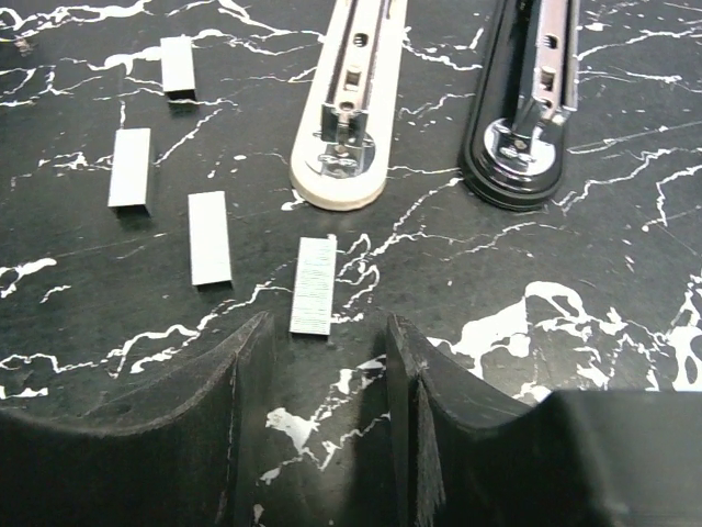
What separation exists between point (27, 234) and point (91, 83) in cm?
7.3

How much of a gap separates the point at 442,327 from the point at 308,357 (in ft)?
0.149

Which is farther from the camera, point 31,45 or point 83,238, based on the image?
point 31,45

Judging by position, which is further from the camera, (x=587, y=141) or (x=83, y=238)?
(x=587, y=141)

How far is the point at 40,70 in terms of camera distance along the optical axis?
0.654ft

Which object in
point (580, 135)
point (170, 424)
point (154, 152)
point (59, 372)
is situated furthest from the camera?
point (580, 135)

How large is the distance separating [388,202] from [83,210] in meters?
0.110

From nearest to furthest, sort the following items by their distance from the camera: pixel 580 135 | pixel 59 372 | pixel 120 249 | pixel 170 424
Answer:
pixel 170 424 < pixel 59 372 < pixel 120 249 < pixel 580 135

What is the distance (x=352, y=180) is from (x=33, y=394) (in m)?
0.122

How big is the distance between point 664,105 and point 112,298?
0.246 metres

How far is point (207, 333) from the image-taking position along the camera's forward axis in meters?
0.152

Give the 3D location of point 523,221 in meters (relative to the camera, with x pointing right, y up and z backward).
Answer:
(0.066, 0.016, -0.182)

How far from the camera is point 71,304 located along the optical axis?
0.153 meters

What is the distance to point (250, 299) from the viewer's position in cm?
15.9

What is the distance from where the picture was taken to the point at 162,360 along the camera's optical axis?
0.482ft

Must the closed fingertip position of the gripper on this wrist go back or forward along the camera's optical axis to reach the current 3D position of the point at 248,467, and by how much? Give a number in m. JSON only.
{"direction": "back", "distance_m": 0.041}

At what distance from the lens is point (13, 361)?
0.144 meters

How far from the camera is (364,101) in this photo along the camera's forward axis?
6.47 inches

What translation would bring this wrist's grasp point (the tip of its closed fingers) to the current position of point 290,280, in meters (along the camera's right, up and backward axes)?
(-0.014, 0.013, -0.014)

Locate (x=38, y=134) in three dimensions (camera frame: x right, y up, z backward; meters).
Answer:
(-0.121, 0.050, -0.184)

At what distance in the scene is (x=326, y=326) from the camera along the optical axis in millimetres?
150

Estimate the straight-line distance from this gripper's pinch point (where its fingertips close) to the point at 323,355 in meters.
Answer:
0.011

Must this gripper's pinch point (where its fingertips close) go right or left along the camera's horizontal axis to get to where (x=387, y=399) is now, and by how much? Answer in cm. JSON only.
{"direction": "right", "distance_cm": 1.8}

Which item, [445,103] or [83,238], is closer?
[83,238]

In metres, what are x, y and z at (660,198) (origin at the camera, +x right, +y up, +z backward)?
(0.126, 0.027, -0.192)

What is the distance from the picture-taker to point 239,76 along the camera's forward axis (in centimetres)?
20.6

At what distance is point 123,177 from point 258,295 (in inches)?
2.57
